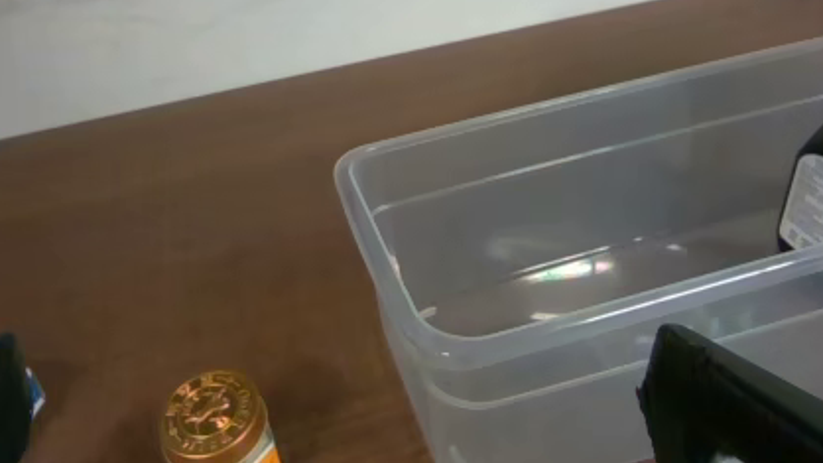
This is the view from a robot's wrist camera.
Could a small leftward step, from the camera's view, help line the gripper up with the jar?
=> yes
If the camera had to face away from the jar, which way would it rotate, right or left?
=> right
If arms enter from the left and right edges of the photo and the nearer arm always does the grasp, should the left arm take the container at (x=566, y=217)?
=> no
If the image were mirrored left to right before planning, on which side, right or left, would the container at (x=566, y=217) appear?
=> left
